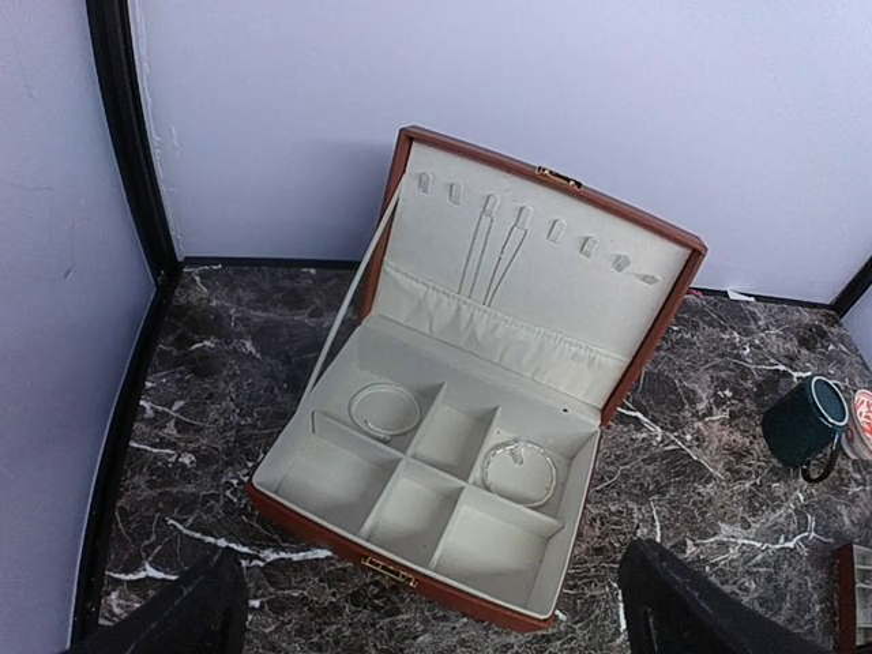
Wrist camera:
Prompt: Splitting the photo down the middle, which half would be wrong to throw away if the part of the wooden box seen at 582,289 is needed, left or right?
Response: Right.

Prompt: If a marble started at the wooden box seen at 582,289 and rolled straight toward the right edge of the photo, would it cross the photo's centre line?
Response: No.

